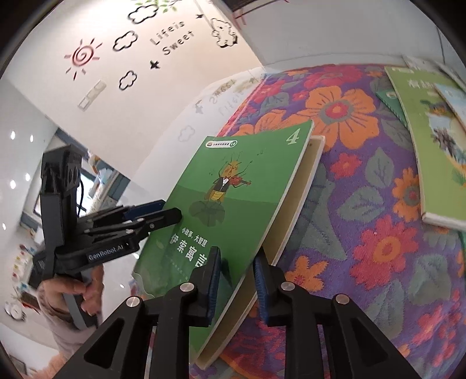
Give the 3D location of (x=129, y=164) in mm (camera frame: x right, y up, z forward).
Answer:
(-817, 326, 1206)

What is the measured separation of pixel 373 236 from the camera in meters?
0.09

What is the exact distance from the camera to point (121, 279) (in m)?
0.25

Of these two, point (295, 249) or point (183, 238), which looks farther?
point (183, 238)

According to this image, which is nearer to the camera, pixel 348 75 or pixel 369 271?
pixel 369 271

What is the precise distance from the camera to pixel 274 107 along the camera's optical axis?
0.22 meters

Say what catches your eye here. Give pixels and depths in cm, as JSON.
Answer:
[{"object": "beige book", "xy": [300, 186], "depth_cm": 13.3}, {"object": "floral cloth", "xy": [364, 248], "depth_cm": 9.0}]

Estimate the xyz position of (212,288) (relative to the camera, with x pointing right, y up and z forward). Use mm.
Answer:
(-11, -40, 81)

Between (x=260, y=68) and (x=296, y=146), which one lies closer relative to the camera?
(x=296, y=146)

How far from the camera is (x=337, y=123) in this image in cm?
14.7

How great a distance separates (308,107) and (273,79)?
0.486ft

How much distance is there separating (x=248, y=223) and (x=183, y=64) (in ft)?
5.53

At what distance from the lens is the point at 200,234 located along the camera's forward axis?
16.0 cm

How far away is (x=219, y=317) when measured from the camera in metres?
0.11

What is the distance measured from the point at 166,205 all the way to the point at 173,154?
192 mm

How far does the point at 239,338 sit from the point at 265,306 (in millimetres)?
65

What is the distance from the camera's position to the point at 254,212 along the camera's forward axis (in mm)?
133

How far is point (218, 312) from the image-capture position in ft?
0.37
